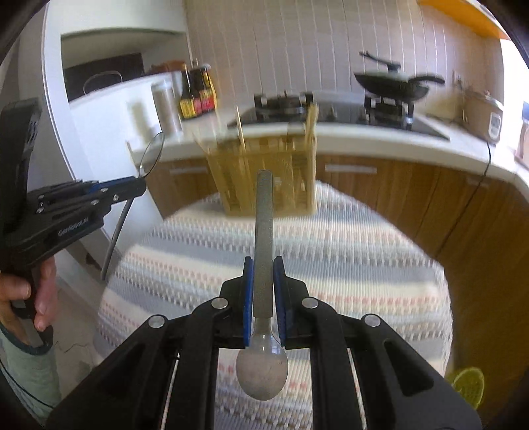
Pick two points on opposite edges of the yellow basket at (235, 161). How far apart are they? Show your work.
Actual size ≈ 18.1 cm
Opposite edges: (207, 160), (315, 160)
Size in the image = 315 - 207 = 108 px
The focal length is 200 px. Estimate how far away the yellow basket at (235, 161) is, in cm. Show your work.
Depth = focal length · actual size / size in the image = 200 · 18.1 / 108 = 33.5 cm
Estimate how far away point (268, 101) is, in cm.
69.6
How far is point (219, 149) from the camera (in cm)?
33.0
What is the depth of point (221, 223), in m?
0.410
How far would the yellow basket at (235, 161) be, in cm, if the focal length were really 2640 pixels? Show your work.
Depth = focal length · actual size / size in the image = 2640 · 18.1 / 108 = 442.4 cm
